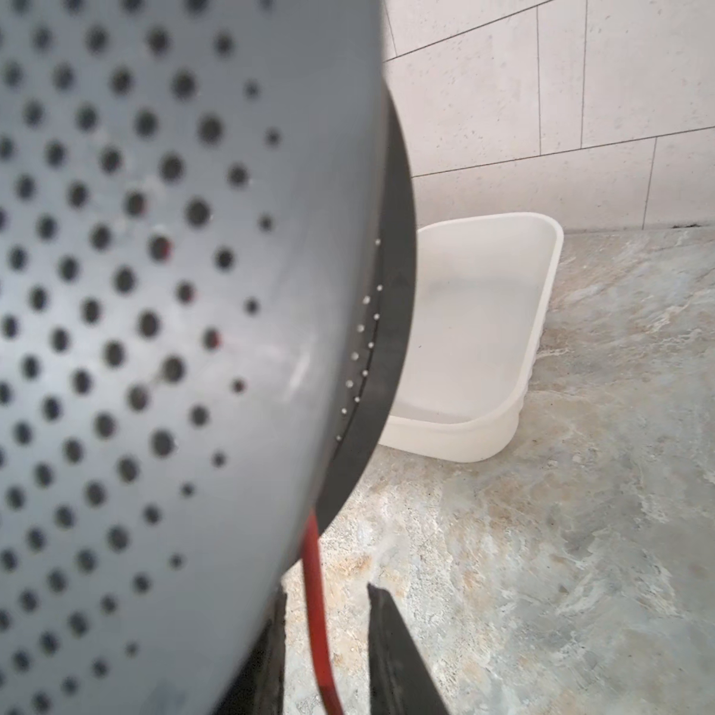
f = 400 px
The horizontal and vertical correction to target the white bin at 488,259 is 178 mm to the right and 6 mm up.
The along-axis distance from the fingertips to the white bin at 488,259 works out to 376 mm.
